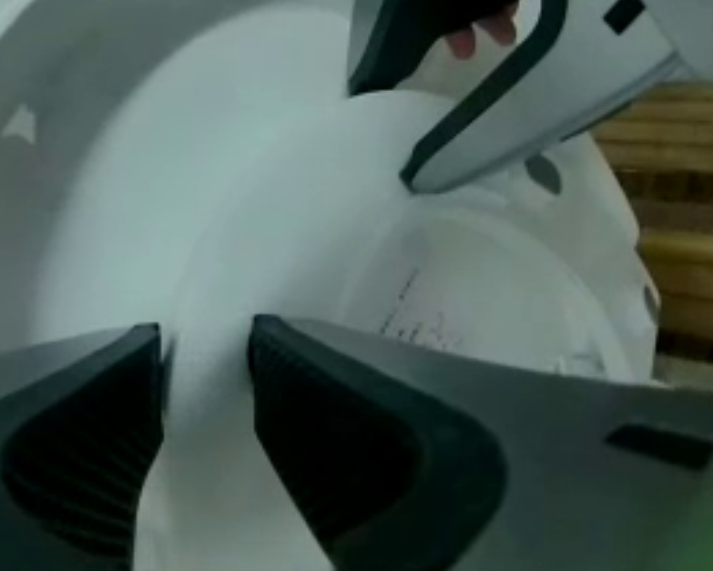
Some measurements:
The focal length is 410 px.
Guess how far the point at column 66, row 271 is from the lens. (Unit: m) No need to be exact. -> 0.11 meters
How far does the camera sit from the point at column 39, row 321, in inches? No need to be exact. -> 4 inches
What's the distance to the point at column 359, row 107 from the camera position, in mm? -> 141 millimeters
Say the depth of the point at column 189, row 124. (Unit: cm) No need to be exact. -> 13 centimeters
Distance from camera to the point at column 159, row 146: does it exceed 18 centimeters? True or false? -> false
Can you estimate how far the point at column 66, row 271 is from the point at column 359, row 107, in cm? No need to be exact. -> 12 centimeters
